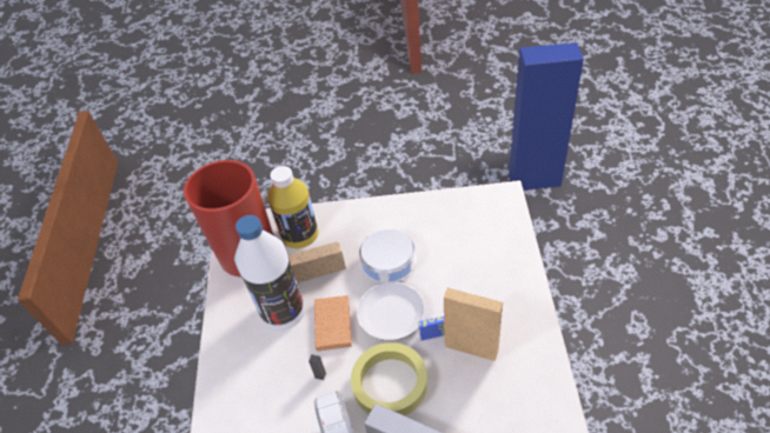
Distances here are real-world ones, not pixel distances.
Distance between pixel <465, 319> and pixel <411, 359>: 10 cm
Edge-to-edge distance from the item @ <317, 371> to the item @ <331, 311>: 3 cm
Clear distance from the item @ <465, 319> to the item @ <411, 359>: 4 cm
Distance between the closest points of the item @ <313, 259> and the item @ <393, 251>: 2 cm
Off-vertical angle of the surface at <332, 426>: 67°
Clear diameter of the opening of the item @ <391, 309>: 10 cm
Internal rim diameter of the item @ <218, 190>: 9 cm
